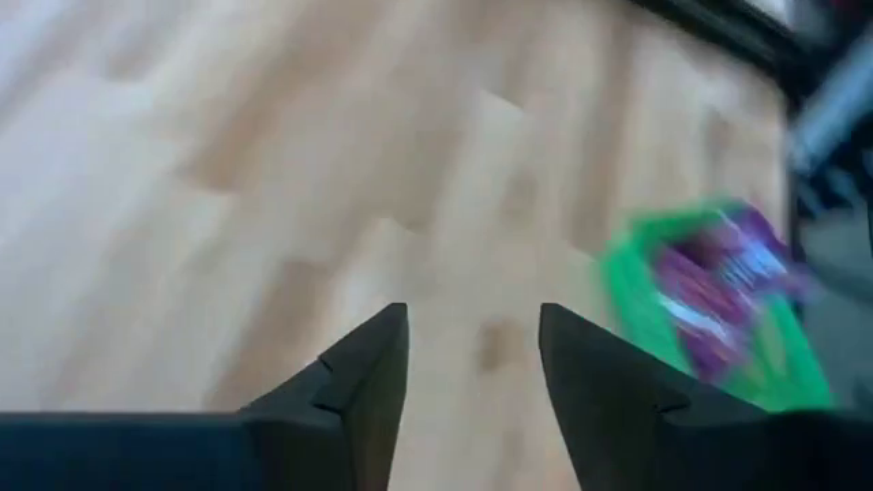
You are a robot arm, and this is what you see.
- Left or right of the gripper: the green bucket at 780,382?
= right
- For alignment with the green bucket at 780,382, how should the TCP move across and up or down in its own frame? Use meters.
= 0.231 right, 0.138 down
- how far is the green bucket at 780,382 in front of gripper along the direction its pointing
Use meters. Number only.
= 0.163
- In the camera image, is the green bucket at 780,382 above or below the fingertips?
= below
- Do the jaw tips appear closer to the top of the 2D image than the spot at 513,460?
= yes
